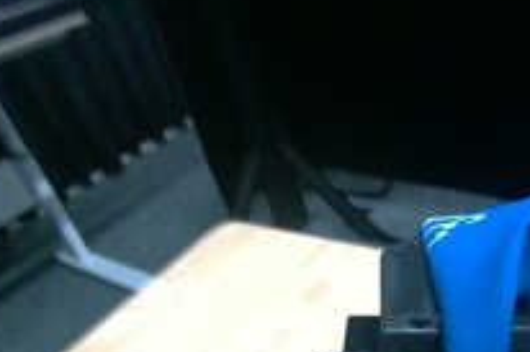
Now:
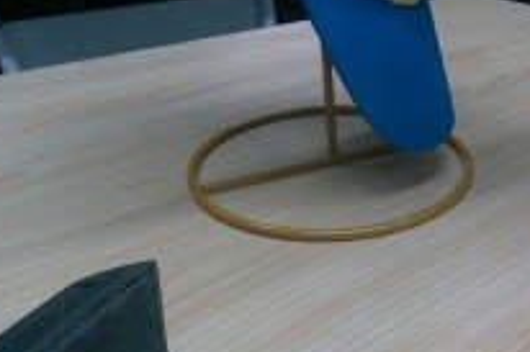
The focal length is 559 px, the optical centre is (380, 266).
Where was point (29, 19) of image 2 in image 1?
out of view
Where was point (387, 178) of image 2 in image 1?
out of view
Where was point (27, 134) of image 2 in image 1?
out of view
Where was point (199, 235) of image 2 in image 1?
out of view
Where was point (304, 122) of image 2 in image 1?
out of view
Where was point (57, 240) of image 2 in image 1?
out of view
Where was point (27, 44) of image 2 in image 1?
out of view
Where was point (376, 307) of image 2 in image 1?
out of view
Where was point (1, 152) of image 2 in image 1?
out of view
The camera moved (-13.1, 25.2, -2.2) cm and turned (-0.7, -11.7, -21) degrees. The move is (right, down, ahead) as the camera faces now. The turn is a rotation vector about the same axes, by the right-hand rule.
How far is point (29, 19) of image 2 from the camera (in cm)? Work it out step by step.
Same point in image 1: out of view, so can't triangulate
Depth ≈ 144.3 cm
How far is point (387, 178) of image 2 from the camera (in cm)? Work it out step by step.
Same point in image 1: out of view, so can't triangulate
Depth ≈ 30.7 cm
